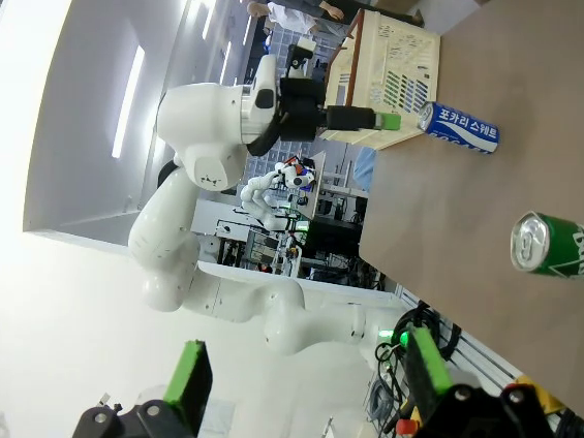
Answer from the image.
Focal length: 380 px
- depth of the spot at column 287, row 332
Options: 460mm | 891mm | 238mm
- 891mm
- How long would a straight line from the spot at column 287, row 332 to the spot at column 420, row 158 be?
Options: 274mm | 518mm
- 518mm
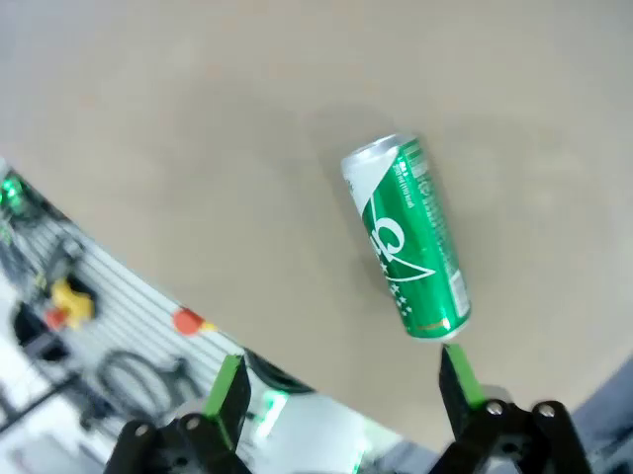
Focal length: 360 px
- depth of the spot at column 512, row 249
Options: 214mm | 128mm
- 214mm
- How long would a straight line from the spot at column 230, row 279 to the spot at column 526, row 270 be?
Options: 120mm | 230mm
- 230mm
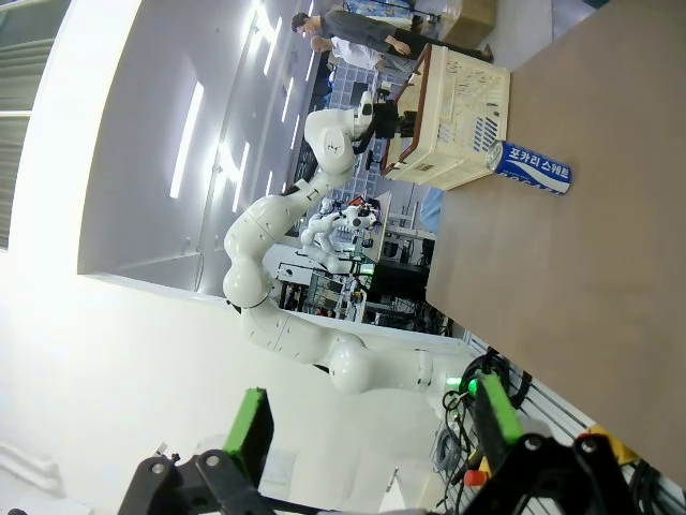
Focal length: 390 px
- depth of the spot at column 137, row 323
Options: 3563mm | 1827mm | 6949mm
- 1827mm
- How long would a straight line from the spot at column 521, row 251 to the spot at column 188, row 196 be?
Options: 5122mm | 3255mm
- 3255mm
